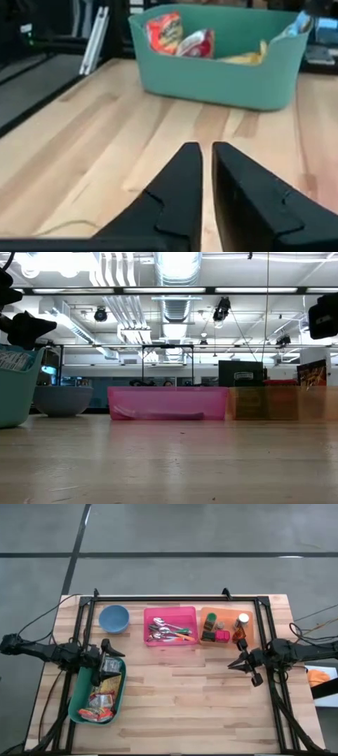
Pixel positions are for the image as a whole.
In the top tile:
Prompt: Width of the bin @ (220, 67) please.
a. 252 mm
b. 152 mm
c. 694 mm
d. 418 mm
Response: a. 252 mm

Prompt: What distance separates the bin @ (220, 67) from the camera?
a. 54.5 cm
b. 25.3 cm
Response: a. 54.5 cm

